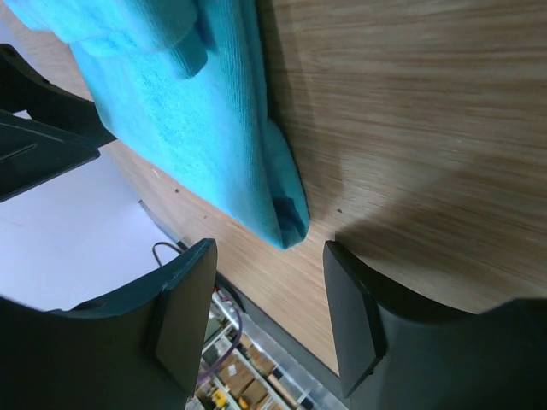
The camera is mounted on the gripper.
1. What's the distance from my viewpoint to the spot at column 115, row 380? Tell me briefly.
The spot at column 115, row 380 sits 6.1 centimeters from the camera.
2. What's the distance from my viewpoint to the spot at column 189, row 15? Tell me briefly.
The spot at column 189, row 15 sits 8.1 centimeters from the camera.
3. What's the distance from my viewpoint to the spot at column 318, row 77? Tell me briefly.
The spot at column 318, row 77 sits 8.8 centimeters from the camera.
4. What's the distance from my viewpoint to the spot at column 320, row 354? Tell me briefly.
The spot at column 320, row 354 sits 36.4 centimeters from the camera.
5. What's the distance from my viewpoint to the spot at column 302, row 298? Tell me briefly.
The spot at column 302, row 298 sits 25.9 centimeters from the camera.
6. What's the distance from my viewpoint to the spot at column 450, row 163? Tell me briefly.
The spot at column 450, row 163 sits 7.5 centimeters from the camera.
